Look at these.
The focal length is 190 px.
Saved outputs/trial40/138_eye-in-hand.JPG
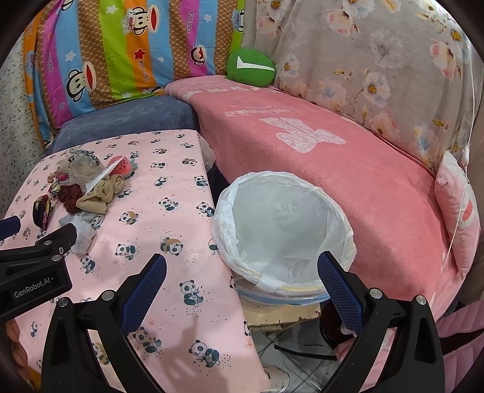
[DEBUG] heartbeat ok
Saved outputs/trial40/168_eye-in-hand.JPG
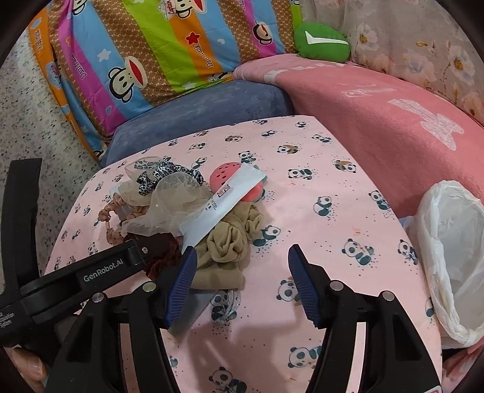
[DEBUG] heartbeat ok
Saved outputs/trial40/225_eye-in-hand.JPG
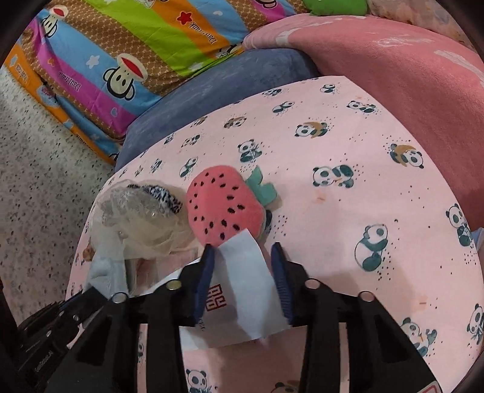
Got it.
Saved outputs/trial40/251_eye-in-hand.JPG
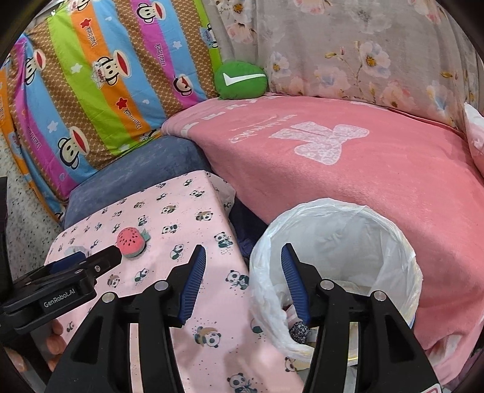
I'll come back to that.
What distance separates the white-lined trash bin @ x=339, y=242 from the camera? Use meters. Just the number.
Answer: 0.333
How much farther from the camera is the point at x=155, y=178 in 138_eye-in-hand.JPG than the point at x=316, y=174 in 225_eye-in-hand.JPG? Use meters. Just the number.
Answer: 0.223
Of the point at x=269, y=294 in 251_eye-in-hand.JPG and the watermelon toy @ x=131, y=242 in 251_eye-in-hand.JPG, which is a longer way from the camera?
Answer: watermelon toy @ x=131, y=242 in 251_eye-in-hand.JPG
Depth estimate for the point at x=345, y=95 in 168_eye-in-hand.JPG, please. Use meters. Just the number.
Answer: 0.374
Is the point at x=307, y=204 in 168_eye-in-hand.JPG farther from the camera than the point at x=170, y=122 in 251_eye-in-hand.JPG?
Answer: no
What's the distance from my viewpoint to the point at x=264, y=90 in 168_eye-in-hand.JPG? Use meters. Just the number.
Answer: 0.628
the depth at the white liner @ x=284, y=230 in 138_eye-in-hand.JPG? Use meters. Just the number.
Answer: 0.476
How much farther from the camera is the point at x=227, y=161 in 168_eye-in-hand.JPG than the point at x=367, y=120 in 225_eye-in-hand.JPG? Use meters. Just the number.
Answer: 0.160
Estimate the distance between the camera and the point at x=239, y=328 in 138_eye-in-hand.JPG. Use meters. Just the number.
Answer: 0.192
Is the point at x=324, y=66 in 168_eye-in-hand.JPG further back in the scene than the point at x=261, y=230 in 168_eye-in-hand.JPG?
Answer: yes
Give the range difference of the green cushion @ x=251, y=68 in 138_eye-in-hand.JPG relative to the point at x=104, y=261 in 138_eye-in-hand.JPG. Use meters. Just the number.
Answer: 0.832
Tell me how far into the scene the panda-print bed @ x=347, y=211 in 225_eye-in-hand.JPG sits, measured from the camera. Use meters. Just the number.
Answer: 0.119
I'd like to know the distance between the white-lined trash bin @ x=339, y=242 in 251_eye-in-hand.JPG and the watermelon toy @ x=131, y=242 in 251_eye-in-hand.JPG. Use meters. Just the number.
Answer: 0.404
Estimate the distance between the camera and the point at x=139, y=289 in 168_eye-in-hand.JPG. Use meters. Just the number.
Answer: 0.072
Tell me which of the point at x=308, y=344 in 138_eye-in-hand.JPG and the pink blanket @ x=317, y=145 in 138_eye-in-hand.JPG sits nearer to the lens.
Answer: pink blanket @ x=317, y=145 in 138_eye-in-hand.JPG
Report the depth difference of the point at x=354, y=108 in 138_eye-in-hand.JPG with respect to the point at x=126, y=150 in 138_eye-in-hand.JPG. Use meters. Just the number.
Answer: 0.343
